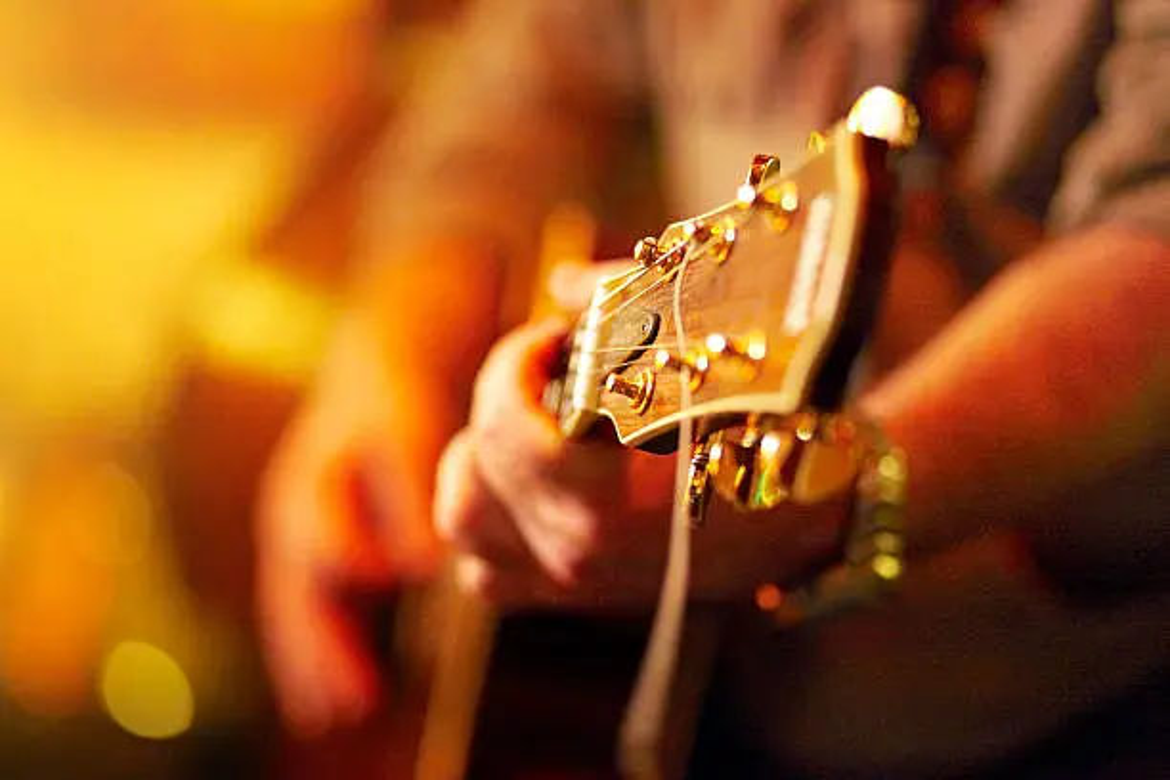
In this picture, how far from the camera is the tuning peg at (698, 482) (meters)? It's 0.630 meters away.
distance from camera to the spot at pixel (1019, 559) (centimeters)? It's roughly 75.7 centimeters from the lens.
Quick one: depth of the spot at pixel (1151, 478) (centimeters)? Roughly 69.3 centimeters from the viewpoint.
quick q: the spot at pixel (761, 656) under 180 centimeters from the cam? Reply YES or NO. YES
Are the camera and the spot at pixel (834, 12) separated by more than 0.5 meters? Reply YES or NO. YES
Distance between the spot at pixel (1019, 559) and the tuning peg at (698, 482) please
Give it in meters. I get 0.184 meters.
